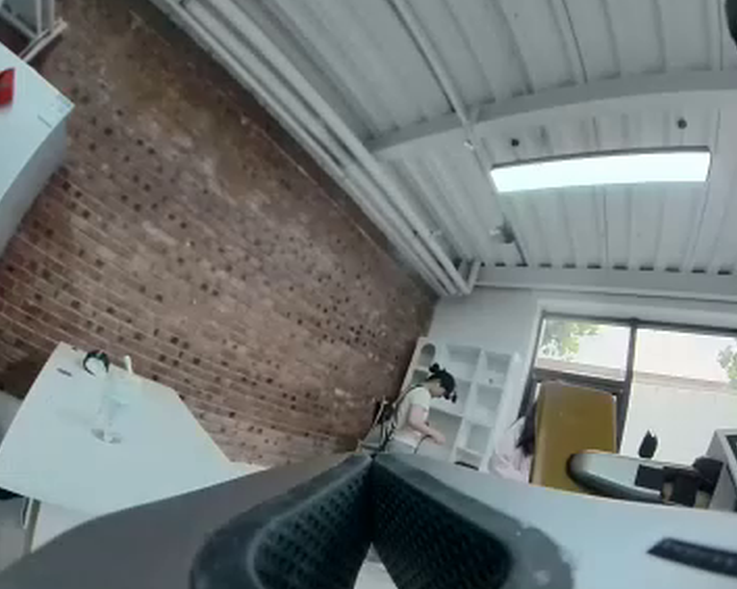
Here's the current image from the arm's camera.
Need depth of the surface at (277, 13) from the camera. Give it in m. It's about 1.581 m away.
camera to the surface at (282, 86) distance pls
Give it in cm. Estimated at 169.8 cm.
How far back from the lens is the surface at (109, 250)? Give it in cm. Roughly 135.9 cm from the viewpoint.
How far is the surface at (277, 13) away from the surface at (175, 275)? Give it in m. It's about 1.771 m.
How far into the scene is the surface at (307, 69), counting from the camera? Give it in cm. Approximately 185.1 cm.
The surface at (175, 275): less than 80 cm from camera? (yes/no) no
